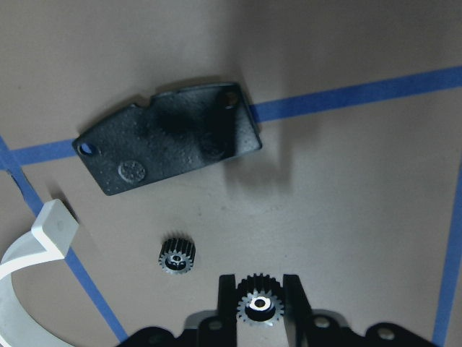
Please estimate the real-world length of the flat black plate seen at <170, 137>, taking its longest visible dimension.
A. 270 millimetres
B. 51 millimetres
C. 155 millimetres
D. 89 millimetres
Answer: D. 89 millimetres
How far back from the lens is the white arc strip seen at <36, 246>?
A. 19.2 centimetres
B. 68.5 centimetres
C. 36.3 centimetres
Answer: A. 19.2 centimetres
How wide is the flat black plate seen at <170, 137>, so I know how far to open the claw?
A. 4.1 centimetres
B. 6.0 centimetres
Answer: A. 4.1 centimetres
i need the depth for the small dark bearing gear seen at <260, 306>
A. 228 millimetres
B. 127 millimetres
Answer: B. 127 millimetres
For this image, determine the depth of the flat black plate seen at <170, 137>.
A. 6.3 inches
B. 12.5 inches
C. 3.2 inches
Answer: A. 6.3 inches
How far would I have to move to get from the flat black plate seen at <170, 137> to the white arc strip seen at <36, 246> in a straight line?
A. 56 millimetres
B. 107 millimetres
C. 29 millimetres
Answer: B. 107 millimetres
